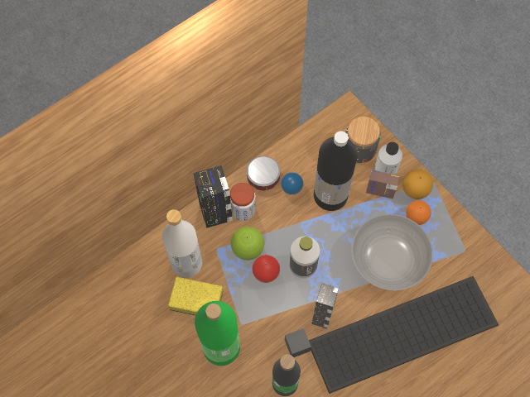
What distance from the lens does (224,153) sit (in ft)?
8.032

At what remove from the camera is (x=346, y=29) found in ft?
10.062

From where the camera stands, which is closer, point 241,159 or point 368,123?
point 368,123

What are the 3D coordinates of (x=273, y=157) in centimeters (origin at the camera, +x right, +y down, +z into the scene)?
(2.3, -10.6, 206.9)

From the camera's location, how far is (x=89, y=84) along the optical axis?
1.734 meters

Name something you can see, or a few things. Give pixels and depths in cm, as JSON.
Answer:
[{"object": "bottle", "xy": [334, 172], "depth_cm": 180.4}, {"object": "box", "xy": [325, 305], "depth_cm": 172.4}]

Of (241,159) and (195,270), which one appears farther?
(241,159)

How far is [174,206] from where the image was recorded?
2.501 m

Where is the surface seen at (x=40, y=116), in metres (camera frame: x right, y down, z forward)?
(-0.480, -0.176, 1.703)

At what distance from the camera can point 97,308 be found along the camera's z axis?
1.907 meters

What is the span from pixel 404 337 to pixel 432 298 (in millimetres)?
118

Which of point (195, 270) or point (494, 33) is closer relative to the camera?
point (195, 270)

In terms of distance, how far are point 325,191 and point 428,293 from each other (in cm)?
34.9

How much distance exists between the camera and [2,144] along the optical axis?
167.6cm

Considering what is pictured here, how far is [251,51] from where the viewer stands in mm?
2070

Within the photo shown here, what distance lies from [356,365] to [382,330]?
0.104m

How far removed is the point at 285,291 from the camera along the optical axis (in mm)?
1923

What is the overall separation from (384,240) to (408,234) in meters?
0.060
